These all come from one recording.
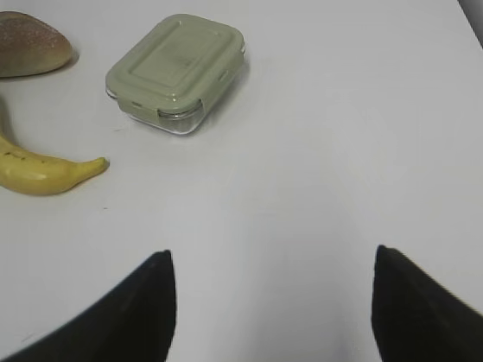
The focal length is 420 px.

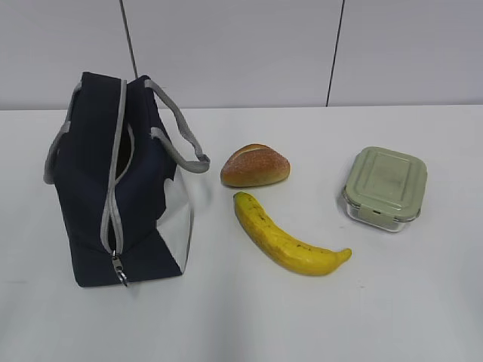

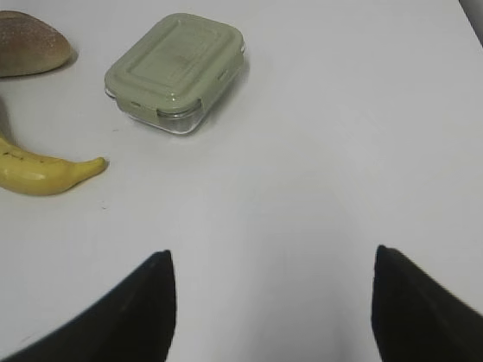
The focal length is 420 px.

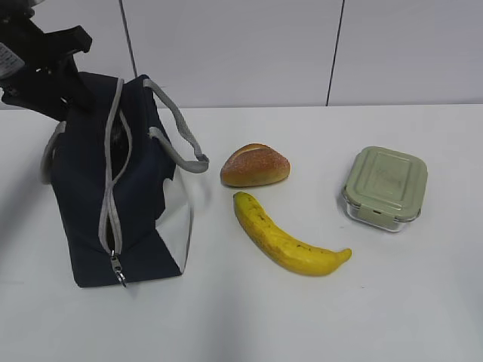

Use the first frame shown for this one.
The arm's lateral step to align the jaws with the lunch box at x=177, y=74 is 8.9 centimeters to the left.
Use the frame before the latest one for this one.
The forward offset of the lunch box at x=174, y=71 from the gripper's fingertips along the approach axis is 33.4 centimeters.
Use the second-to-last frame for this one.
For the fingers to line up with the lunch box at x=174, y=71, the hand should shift 9.2 centimeters to the left.
